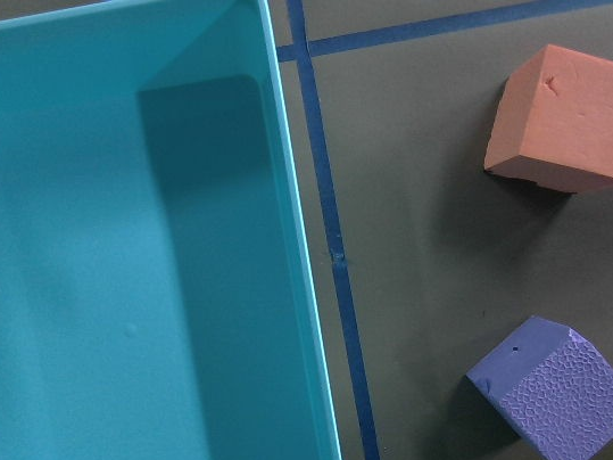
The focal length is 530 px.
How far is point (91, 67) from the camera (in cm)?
29.5
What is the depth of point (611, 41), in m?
0.338
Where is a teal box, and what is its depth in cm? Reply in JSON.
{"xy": [124, 285], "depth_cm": 34.6}
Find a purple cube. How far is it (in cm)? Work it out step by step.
Location: (554, 393)
Edge pixels: (513, 429), (599, 352)
Apparent span = √((599 - 513)² + (429 - 352)²) = 115 px
True span ≈ 6.4 cm
Depth = focal length × true span / apparent span = 530 × 6.4 / 115 = 29.5 cm
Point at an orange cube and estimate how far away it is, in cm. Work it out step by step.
Location: (573, 114)
Edge pixels: (551, 189), (588, 55)
Apparent span = √((588 - 551)² + (189 - 55)²) = 139 px
True span ≈ 7.9 cm
Depth = focal length × true span / apparent span = 530 × 7.9 / 139 = 30.1 cm
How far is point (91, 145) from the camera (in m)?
0.340
